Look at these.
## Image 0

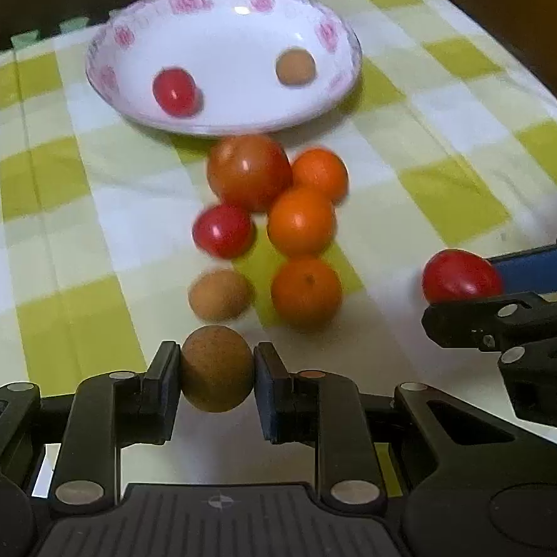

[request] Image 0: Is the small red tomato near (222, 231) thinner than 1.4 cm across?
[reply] no
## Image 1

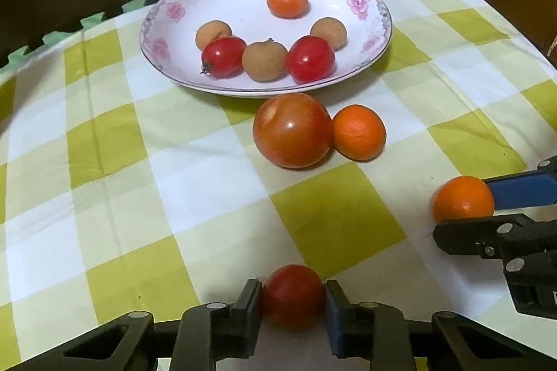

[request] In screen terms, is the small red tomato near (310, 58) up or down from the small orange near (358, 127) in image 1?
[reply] up
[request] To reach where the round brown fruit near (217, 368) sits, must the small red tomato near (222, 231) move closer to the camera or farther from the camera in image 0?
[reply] closer
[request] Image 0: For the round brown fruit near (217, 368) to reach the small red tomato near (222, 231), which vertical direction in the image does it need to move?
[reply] up
